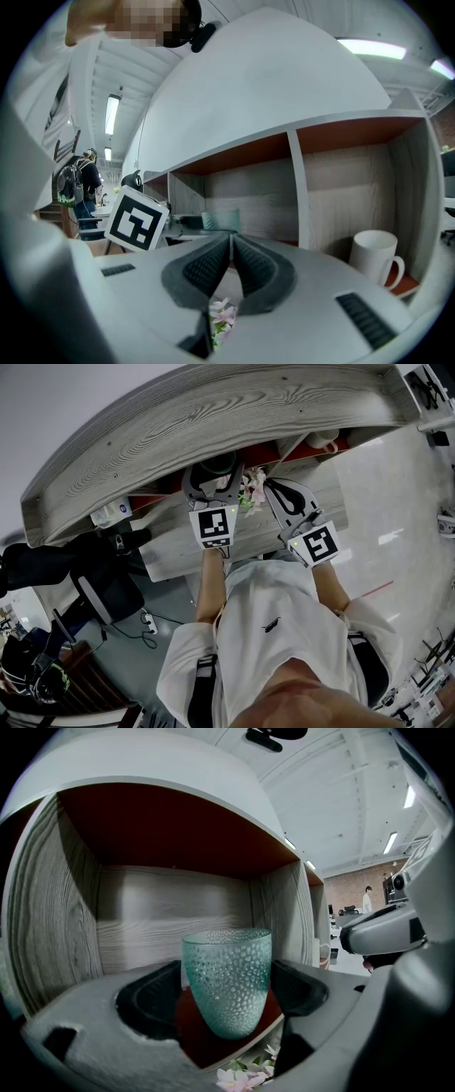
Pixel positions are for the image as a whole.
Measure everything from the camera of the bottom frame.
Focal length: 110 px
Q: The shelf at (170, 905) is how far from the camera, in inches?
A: The shelf at (170, 905) sits about 6.3in away.
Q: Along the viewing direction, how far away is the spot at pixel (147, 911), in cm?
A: Maybe 14.0cm.
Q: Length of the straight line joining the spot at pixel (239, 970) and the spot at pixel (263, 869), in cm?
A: The distance is about 18.6cm.
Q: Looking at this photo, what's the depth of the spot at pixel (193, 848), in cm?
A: Its depth is about 12.5cm.
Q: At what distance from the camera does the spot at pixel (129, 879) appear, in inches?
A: 5.0in from the camera.
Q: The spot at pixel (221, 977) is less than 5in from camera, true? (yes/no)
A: Yes.
